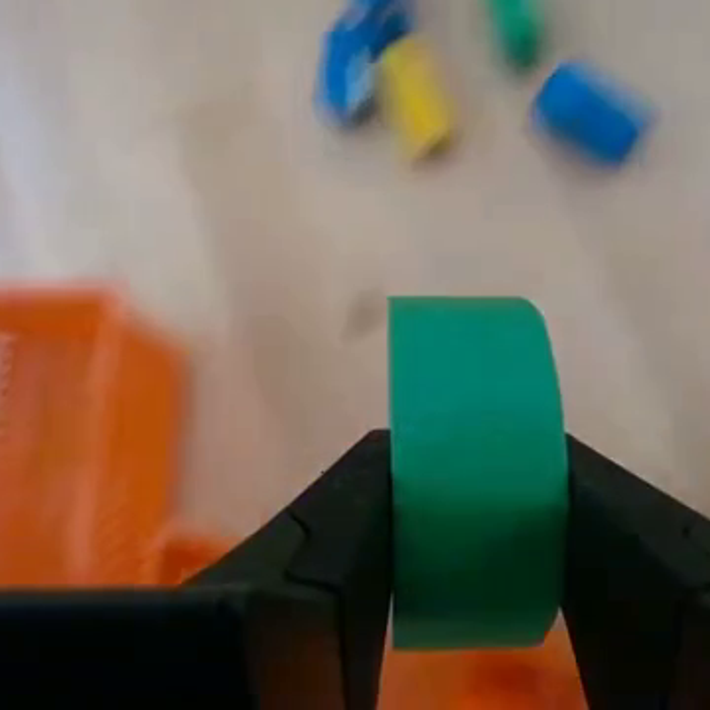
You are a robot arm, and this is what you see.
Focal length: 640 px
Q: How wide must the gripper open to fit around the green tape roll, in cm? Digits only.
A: 2.4
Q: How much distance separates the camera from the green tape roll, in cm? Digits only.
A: 8.4
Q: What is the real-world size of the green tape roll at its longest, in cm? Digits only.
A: 5.3
